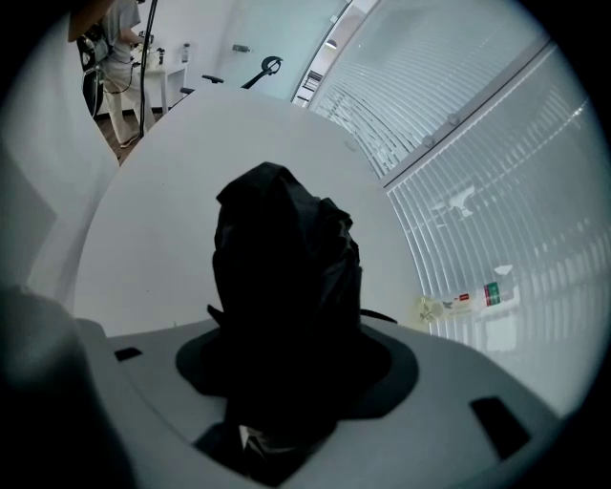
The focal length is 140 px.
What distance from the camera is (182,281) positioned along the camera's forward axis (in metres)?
0.120

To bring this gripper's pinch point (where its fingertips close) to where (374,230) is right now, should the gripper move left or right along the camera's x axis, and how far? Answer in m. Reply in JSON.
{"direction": "right", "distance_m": 0.161}

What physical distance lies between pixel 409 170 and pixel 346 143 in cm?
23.0

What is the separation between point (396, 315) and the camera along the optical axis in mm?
233

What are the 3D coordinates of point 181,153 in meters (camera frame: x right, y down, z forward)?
(-0.203, -0.149, 0.171)

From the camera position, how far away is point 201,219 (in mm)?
154

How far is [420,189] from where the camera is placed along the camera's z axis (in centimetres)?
33.1

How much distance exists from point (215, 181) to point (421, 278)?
0.500 metres

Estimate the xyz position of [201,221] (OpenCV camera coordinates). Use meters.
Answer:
(-0.126, -0.027, 0.153)

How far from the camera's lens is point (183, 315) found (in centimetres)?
10.8

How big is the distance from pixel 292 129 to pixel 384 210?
33.3 cm

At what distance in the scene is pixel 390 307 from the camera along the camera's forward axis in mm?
235

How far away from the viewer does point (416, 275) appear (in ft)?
1.047

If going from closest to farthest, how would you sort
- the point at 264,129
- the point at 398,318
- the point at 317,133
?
1. the point at 398,318
2. the point at 264,129
3. the point at 317,133

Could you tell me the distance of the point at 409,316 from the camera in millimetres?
248

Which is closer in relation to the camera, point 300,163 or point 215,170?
point 215,170

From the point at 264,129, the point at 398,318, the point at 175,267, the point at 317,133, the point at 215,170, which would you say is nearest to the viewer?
the point at 175,267

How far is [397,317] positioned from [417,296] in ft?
0.375

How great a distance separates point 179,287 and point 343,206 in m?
0.289

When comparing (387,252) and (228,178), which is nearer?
(228,178)

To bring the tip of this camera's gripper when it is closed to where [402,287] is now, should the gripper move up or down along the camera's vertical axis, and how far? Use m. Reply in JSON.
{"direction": "down", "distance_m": 0.044}

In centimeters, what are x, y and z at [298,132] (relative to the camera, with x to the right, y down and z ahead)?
(-1.8, -30.1, 33.5)

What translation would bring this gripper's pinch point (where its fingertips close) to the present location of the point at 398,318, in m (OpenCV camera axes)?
(0.189, 0.093, 0.126)

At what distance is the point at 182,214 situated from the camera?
14.4cm

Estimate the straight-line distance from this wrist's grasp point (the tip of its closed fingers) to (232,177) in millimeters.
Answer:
208

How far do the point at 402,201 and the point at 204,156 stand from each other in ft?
1.630

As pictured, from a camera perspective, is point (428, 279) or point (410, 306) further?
point (428, 279)
